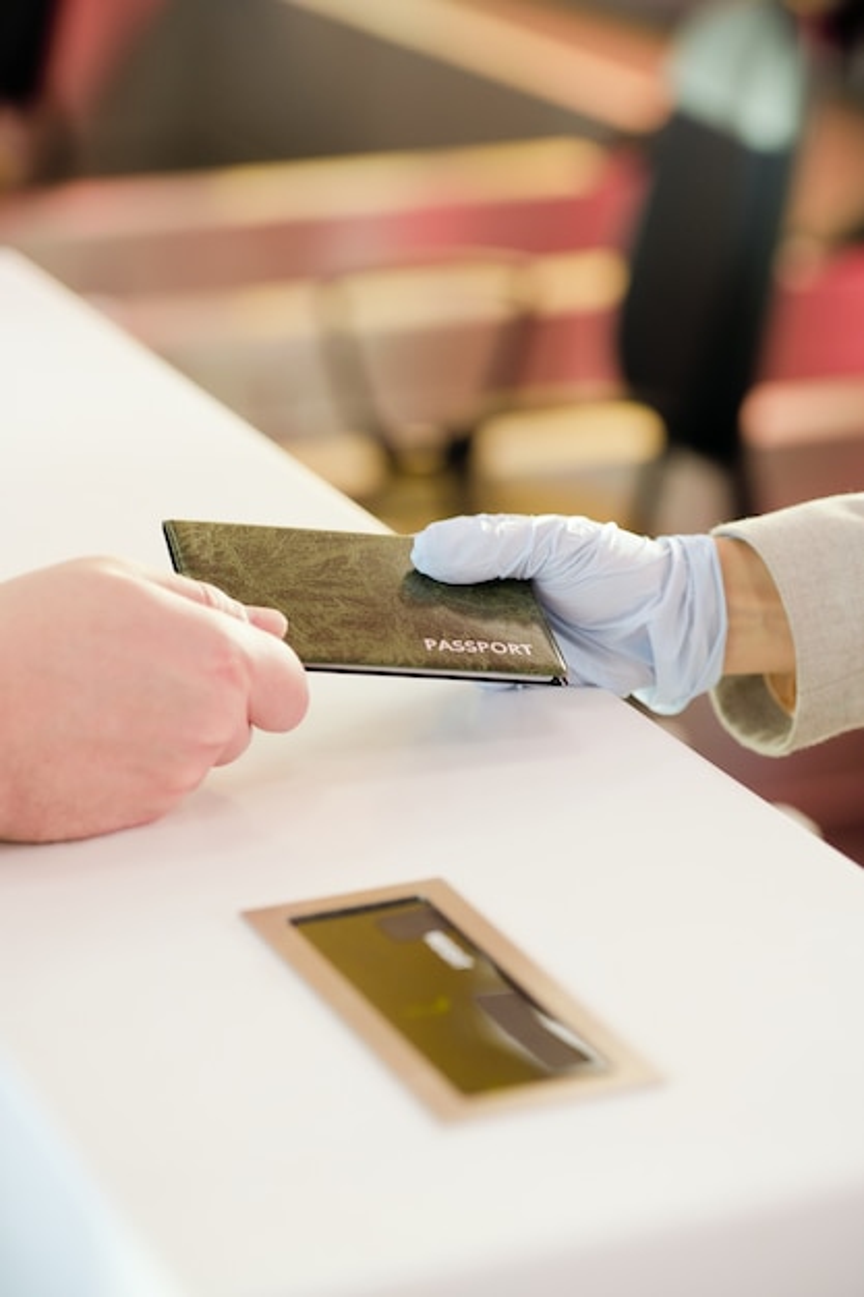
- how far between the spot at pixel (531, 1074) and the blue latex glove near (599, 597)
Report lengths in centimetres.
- 27.7 cm
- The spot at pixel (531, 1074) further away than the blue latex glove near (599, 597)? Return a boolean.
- false
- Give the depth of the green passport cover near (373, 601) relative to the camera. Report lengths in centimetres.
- 107.1 cm
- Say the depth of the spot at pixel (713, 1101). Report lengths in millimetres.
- 900 mm
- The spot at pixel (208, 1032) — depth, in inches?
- 35.8 in
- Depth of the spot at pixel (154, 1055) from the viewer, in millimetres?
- 901 mm
